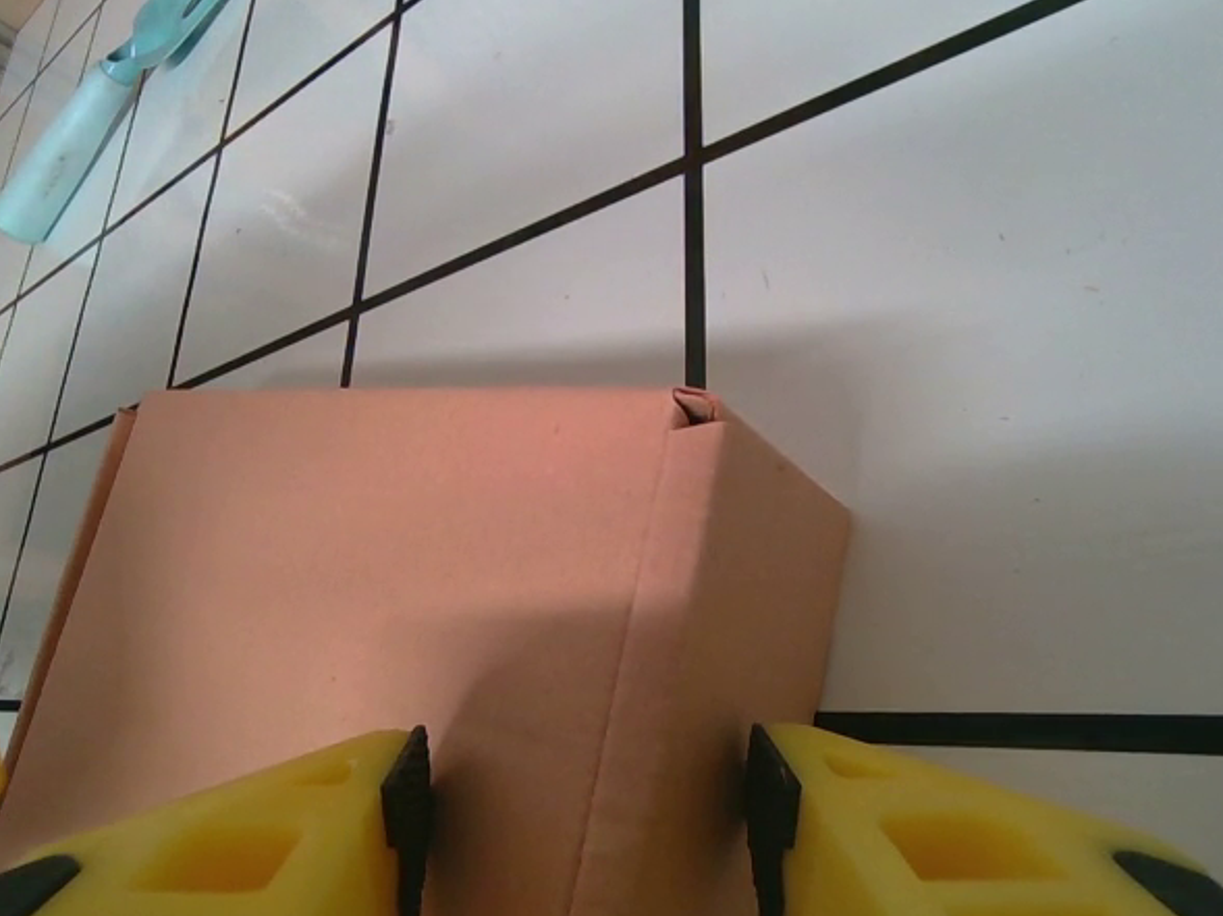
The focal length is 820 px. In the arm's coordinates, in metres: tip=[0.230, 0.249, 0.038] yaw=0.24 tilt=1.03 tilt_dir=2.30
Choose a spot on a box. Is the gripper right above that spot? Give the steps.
Box: at (576, 580)
Spot straight below the gripper: (590, 772)
Error right in the picture: about 0.005 m
Error up in the picture: about 0.019 m
Picture right, in the arm's axes = (cos(yaw), sin(yaw)) = (cos(0.24), sin(0.24)) = (0.971, 0.238)
Picture up, in the arm's axes = (-sin(yaw), cos(yaw)) = (-0.238, 0.971)
Move = error right * picture right + error up * picture up = 0.005 * (0.971, 0.238) + 0.019 * (-0.238, 0.971) = (0.000, 0.020) m
New position = tip + move = (0.230, 0.249) + (0.000, 0.020) = (0.230, 0.269) m
Length of the move = sqrt(0.000^2 + 0.020^2) = 0.02000 m
Lined up (within 0.02 m)? 0.02000 >= 0.02, so no
